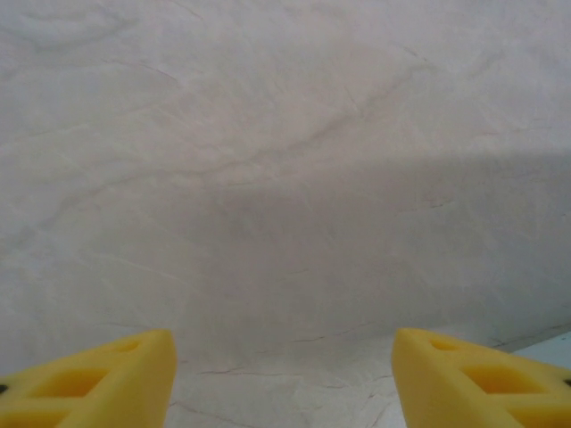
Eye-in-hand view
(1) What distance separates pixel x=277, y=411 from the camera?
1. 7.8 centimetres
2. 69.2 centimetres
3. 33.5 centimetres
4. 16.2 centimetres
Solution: 4.
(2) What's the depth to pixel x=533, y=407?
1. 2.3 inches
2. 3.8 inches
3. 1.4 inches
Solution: 1.
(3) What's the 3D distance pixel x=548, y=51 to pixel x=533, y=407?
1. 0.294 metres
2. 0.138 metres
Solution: 1.
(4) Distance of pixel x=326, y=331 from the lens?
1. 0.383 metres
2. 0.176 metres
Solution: 2.
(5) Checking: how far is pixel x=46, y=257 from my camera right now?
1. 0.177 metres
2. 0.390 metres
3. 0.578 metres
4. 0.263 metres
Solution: 1.
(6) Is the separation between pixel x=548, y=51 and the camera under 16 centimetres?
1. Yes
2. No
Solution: 2.
